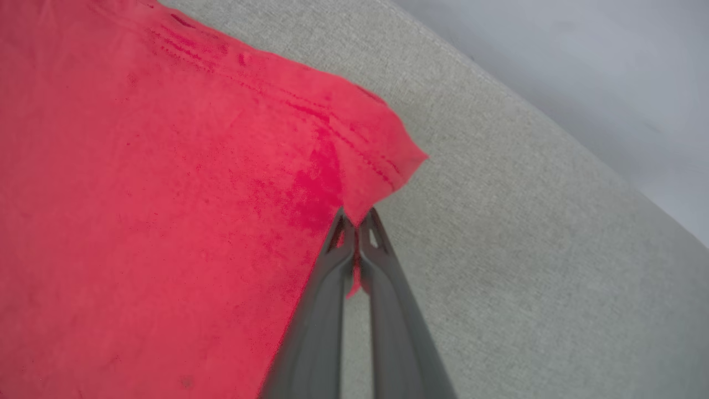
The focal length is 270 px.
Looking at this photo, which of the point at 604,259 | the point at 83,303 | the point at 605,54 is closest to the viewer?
the point at 83,303

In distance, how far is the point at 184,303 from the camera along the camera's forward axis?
144mm

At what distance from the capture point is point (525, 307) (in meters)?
0.173

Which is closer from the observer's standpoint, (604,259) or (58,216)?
(58,216)

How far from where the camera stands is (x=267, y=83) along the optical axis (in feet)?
0.509

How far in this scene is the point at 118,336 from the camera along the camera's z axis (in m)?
0.137

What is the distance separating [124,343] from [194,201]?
8.2cm

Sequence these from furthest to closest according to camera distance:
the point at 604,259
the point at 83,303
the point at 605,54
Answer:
the point at 605,54 > the point at 604,259 > the point at 83,303

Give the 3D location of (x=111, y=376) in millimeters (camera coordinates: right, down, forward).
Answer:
(-127, 94, 134)

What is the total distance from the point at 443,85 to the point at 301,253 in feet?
0.456

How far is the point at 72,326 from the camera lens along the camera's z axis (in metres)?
0.133

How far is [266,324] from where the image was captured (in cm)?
14.9

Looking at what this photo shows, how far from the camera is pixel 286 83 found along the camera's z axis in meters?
0.155

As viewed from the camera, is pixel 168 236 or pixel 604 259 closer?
pixel 168 236

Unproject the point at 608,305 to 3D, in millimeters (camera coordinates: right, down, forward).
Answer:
(182, 77, 184)

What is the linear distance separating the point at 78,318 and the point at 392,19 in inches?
9.79

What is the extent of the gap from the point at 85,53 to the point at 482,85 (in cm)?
23.9

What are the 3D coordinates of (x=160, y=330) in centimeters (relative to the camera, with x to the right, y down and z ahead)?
(-10.3, 7.1, 14.1)

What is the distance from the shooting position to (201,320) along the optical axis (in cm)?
14.5

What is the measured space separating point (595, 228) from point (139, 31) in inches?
12.40

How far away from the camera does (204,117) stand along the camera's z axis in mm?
152

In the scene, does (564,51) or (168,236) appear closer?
(168,236)

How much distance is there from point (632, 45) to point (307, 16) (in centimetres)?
29.7
